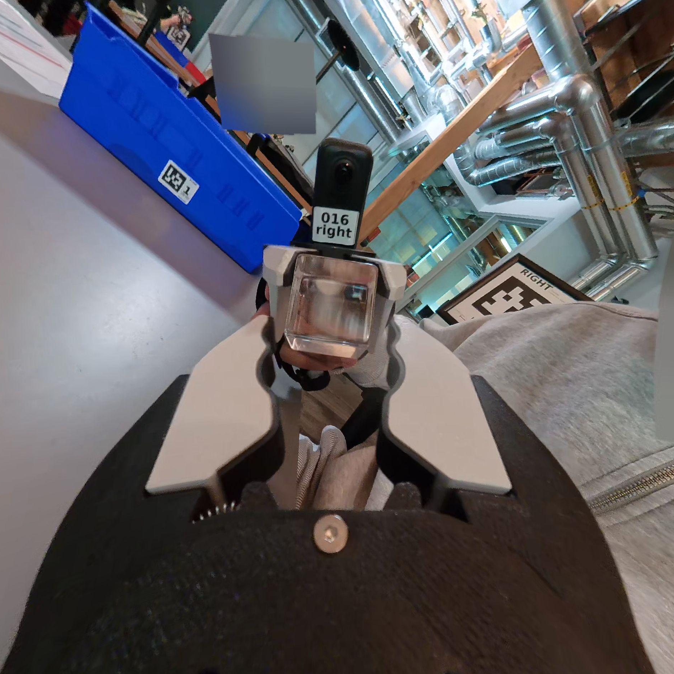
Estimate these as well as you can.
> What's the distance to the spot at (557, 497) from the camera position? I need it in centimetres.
About 5.9 centimetres.
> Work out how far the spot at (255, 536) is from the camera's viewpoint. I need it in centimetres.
About 4.9 centimetres.
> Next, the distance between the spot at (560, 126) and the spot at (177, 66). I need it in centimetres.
About 344.5 centimetres.
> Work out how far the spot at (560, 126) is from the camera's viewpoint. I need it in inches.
About 83.7 inches.
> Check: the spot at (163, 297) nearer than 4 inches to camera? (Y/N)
N.
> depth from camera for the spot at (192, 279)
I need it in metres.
About 0.286 metres.
